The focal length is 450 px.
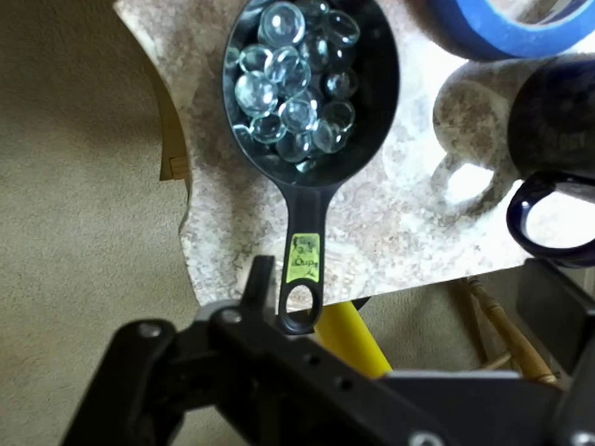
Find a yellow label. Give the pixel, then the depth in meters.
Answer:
(302, 257), 0.226 meters

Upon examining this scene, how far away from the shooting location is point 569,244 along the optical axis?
0.993ft

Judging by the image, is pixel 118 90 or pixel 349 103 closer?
pixel 349 103

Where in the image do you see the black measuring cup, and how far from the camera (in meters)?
[372, 117], 0.228 meters

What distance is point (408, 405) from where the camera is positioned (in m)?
0.076

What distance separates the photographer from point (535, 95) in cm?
24.8

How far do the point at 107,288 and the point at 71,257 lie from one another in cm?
8.1

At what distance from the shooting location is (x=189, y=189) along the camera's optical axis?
0.249 meters

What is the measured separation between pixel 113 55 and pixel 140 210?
9.94 inches

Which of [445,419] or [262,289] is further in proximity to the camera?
[262,289]

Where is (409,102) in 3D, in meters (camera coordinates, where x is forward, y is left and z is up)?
(0.252, -0.063, 0.067)

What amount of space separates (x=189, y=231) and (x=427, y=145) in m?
0.144

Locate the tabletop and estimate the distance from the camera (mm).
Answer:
(393, 253), 279 mm

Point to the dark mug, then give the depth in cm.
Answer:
[586, 124], 21.1 cm

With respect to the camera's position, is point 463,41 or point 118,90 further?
point 118,90

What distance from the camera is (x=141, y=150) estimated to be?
765 mm

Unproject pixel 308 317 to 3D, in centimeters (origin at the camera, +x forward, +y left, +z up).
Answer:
(24.4, -0.6, -5.1)

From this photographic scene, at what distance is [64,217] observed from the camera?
77.2 cm

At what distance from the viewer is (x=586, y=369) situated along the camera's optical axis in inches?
3.45

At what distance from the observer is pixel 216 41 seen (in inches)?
8.82

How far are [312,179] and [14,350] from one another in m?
0.827
